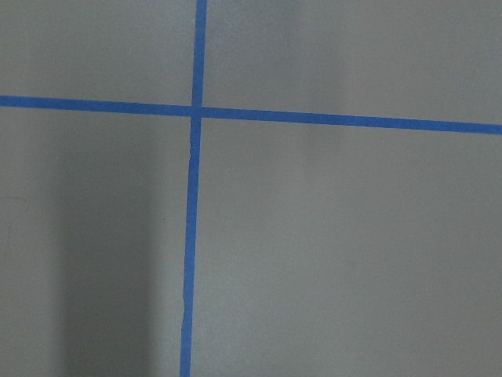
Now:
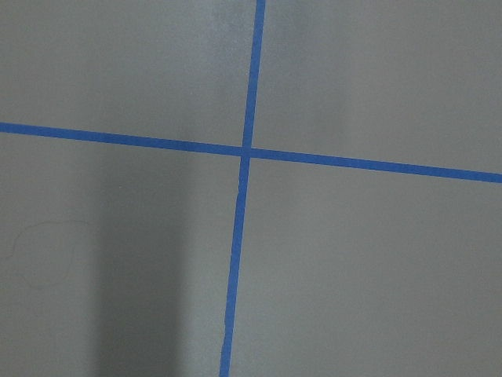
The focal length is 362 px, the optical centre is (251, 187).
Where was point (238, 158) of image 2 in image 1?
[188, 118]
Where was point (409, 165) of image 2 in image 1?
[376, 118]
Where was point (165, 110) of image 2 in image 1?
[103, 68]
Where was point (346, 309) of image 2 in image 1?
[313, 276]
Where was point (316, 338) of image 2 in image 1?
[283, 309]
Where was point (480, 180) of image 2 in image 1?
[454, 131]
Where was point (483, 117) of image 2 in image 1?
[456, 62]
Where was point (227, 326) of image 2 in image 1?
[186, 301]
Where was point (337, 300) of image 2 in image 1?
[304, 268]
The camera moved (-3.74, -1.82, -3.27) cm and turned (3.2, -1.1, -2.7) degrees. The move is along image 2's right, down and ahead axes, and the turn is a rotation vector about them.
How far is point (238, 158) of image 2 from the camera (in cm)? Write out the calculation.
In image 1: (188, 118)
Lens distortion: small
With the camera's turn undone = (188, 118) rotated by (-3.2, 1.1, 2.7) degrees = (198, 136)
Disparity in x = 198 - 238 = -40 px
Pixels from centre = 198 - 251 = -53 px
Depth = (focal length * move right - pixels from centre * move ahead) / disparity = (362 * (-3.74) - (-53) * (-3.27)) / (-40) = (-1353.88 - 173.31) / (-40) = -1527.19 / (-40) = 38.2 cm
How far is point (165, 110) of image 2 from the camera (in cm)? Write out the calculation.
In image 1: (103, 68)
Lens distortion: small
With the camera's turn undone = (103, 68) rotated by (-3.2, 1.1, 2.7) degrees = (119, 84)
Disparity in x = 119 - 165 = -46 px
Pixels from centre = 119 - 251 = -132 px
Depth = (focal length * move right - pixels from centre * move ahead) / disparity = (362 * (-3.74) - (-132) * (-3.27)) / (-46) = (-1353.88 - 431.64) / (-46) = -1785.52 / (-46) = 38.8 cm
